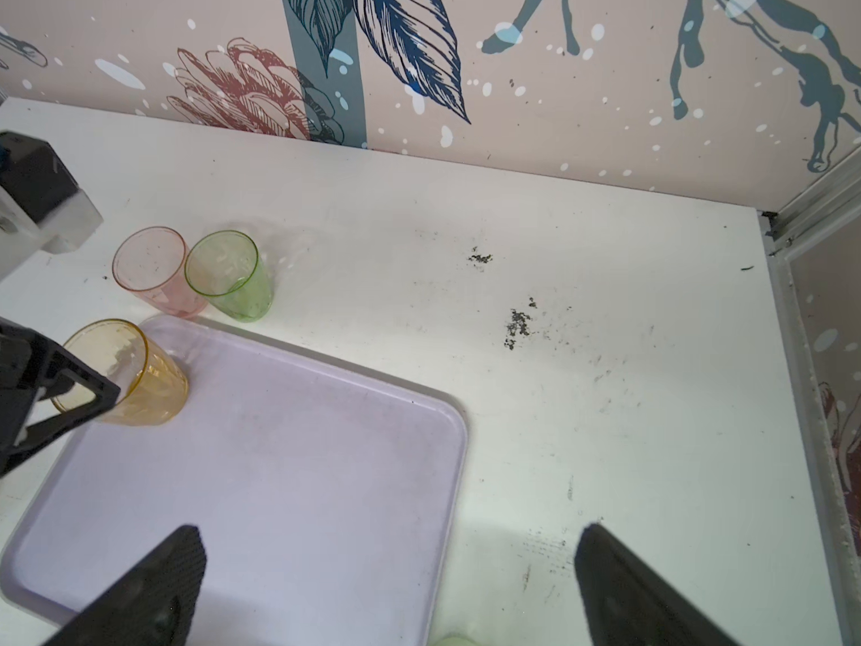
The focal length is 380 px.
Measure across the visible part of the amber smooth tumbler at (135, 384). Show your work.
Physical size ≈ 10.0 cm
Edges: (105, 319), (154, 424)
Size in pixels = sqrt((154 - 105)^2 + (424 - 319)^2) = 116 px
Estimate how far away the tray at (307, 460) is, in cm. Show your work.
Physical size ≈ 38.3 cm
Edges: (62, 453), (439, 573)
Size in pixels = sqrt((439 - 62)^2 + (573 - 453)^2) = 396 px
Depth = focal length * physical size / size in pixels = 380 * 38.3 / 396 = 36.8 cm
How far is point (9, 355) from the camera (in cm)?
17.4
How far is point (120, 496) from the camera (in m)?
0.37
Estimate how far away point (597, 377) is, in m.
0.40
